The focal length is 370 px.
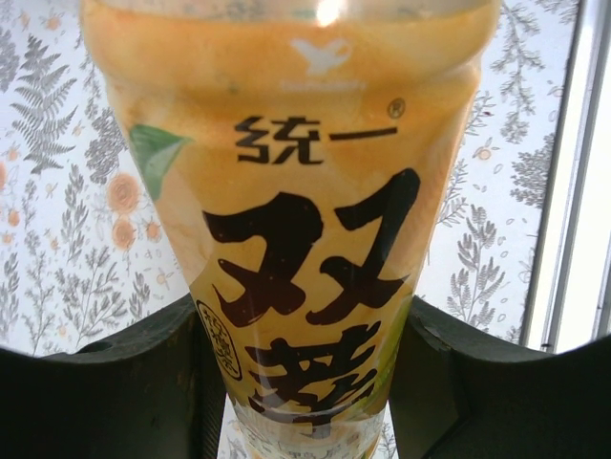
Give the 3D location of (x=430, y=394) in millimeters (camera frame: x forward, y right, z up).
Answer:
(81, 28, -36)

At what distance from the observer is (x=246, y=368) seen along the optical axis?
0.084m

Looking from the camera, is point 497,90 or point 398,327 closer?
point 398,327

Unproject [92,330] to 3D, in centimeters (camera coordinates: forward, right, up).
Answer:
(40.3, -22.8, -10.9)

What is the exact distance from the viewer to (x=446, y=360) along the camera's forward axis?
72mm

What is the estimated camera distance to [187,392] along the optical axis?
8.7 centimetres

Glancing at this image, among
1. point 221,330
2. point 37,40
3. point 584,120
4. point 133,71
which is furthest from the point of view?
point 37,40

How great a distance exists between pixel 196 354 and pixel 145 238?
1.036 ft

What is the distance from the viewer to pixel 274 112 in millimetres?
50

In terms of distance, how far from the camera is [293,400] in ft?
0.286

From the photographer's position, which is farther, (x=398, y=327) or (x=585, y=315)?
(x=585, y=315)

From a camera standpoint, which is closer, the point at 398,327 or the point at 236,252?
the point at 236,252

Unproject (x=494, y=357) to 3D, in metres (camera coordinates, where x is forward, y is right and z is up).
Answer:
(0.068, 0.035, -0.023)

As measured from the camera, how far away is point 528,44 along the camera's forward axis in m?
0.271

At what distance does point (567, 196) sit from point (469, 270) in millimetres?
86

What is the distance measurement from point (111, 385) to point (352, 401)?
59 millimetres

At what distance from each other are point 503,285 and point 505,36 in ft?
0.608

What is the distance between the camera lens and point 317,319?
2.83 inches

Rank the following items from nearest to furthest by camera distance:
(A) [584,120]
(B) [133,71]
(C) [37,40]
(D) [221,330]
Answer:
(B) [133,71] → (D) [221,330] → (A) [584,120] → (C) [37,40]

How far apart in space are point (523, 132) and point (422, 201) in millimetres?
262

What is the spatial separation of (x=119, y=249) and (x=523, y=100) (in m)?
0.390

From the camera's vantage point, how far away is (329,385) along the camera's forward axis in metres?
0.085

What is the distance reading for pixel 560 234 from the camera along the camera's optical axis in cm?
26.8
